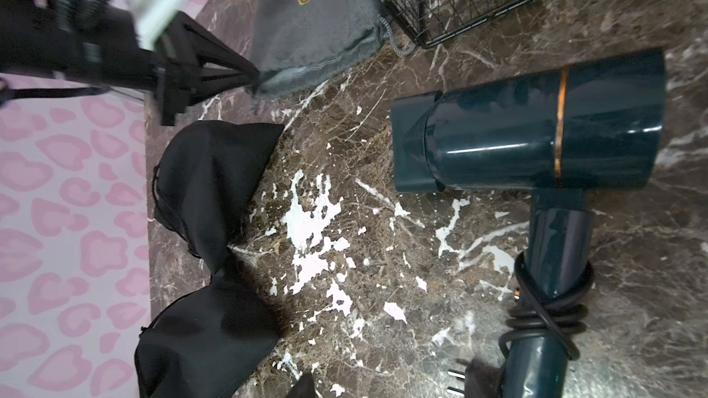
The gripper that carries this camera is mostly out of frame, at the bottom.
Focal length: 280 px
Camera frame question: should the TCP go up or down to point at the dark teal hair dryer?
Needs to go up.

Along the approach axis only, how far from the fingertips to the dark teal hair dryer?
Roughly 8.9cm ahead of the tips.

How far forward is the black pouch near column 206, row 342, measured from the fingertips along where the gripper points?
It's 15.9cm.

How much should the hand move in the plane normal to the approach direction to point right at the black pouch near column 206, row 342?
Move the gripper 20.3cm left and 15.5cm down.

